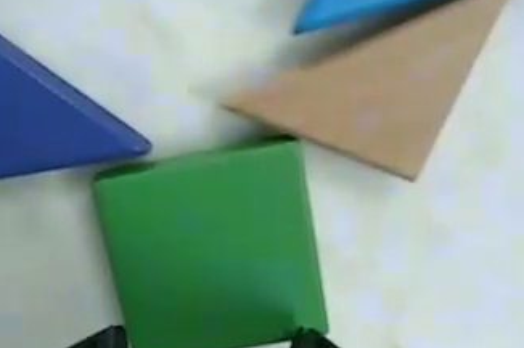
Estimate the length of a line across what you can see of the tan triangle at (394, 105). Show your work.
Actual size ≈ 2.3 cm
Opposite edges: (365, 37), (422, 168)
Size in pixels = sqrt((422 - 365)^2 + (168 - 37)^2) = 143 px
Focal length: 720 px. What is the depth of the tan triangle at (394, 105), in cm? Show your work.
Depth = focal length * actual size / size in pixels = 720 * 2.3 / 143 = 11.6 cm
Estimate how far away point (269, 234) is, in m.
0.121
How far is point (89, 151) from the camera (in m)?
0.119
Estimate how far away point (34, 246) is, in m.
0.134
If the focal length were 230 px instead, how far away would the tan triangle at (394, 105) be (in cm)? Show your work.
Depth = focal length * actual size / size in pixels = 230 * 2.3 / 143 = 3.7 cm
